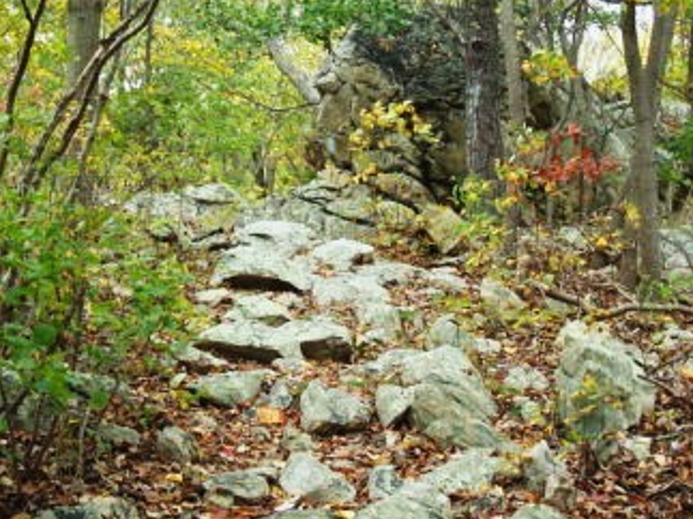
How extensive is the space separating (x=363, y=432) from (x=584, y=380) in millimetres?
1376

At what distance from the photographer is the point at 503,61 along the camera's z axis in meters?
11.2

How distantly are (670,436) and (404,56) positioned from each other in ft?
27.6

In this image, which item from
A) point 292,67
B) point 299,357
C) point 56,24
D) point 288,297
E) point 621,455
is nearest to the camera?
point 621,455

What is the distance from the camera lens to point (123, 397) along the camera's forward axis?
5023 mm

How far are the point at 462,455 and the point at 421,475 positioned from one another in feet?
0.90

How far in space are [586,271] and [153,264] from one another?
237 inches

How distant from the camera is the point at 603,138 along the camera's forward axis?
11.9m

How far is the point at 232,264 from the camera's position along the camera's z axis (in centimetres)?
861

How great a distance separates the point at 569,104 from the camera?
11.8 m

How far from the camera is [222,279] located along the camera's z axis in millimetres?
8443

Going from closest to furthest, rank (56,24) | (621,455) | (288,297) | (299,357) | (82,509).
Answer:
(82,509) < (621,455) < (299,357) < (288,297) < (56,24)

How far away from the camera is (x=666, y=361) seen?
255 inches

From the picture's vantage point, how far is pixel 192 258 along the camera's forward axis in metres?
9.63

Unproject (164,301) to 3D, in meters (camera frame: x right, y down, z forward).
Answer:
(-0.91, 0.21, 4.60)

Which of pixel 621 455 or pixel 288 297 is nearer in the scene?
pixel 621 455

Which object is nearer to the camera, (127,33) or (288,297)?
(127,33)

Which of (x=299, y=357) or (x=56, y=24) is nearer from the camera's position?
(x=299, y=357)

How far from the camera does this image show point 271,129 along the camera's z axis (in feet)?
62.2

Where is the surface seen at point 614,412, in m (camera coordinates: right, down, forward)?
(1.61, 0.92, 5.66)

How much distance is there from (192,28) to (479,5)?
8.93 metres

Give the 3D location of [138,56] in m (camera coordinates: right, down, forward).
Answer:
(-3.89, -3.79, 16.97)

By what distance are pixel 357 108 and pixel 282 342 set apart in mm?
6489
